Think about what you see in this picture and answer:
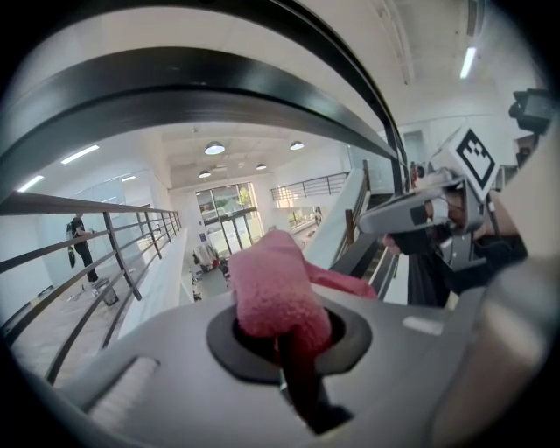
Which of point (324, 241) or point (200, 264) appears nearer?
point (324, 241)

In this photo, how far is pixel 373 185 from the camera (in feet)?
14.077

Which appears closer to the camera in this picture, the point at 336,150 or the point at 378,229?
the point at 378,229

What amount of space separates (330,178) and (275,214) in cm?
366.3

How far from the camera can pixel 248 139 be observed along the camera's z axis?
4894 mm

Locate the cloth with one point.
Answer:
[275,294]

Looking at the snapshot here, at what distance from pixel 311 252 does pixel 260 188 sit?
5.534m

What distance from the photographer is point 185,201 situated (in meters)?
5.615

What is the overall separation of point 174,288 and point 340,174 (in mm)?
5928

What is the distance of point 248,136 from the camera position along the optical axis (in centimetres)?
466.4

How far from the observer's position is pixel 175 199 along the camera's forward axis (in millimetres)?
5319

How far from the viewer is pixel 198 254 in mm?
5892

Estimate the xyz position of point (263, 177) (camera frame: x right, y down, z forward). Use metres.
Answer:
(-0.978, -2.331, 7.238)

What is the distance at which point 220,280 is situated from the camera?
16.889ft

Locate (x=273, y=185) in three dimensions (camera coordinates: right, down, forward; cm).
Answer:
(-43.9, -191.1, 741.7)

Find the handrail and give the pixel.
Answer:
[174,95]

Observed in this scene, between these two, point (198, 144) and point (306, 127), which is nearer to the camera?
point (306, 127)

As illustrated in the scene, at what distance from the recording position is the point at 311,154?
5.764 metres

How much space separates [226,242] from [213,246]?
0.680m
